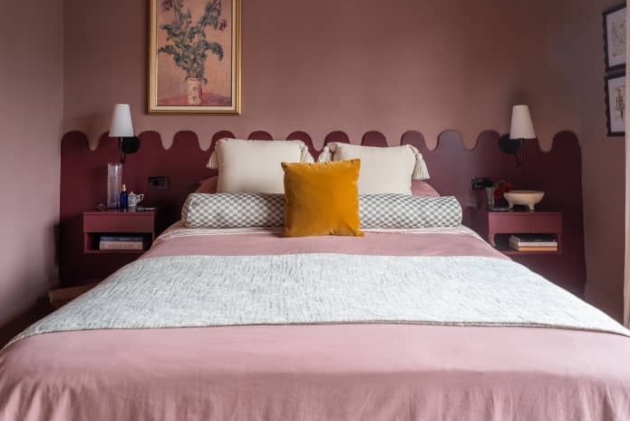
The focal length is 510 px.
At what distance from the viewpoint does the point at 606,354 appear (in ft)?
3.62

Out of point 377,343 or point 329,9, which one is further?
point 329,9

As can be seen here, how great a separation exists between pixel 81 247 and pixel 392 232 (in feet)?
6.97

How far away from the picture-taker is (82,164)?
3.39 metres

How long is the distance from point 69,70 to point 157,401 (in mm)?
2977

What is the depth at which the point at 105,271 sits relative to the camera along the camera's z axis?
3.41 m

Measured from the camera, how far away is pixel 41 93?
3079 millimetres

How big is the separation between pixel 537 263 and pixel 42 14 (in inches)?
137

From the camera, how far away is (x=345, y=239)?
2.36 m

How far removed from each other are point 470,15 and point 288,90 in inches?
51.2

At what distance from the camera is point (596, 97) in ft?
10.5

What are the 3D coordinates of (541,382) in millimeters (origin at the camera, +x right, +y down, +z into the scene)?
(458, 347, 1044)

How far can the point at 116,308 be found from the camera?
1318 mm

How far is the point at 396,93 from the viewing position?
11.1ft

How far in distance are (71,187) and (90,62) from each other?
0.84 meters

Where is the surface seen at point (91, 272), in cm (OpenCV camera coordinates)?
(-150, 41, 341)

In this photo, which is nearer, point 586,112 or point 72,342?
point 72,342

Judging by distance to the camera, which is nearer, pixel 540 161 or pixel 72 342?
pixel 72 342

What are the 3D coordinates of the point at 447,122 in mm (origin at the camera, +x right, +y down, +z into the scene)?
(880, -583, 3401)

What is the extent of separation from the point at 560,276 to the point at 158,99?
114 inches

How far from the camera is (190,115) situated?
11.1ft
